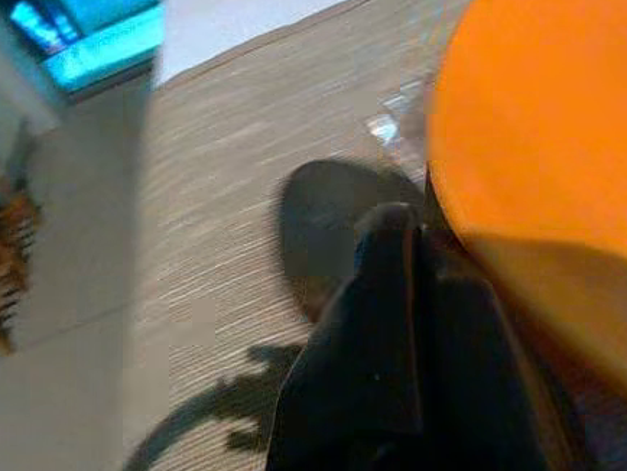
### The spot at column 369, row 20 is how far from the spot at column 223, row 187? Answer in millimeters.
93 mm

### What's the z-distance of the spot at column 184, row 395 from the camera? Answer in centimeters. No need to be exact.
14 cm

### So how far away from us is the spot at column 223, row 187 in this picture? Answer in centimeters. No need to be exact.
18 cm

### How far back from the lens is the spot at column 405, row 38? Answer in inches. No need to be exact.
8 in

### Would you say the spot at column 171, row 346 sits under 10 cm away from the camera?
no

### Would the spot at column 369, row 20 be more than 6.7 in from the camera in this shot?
yes

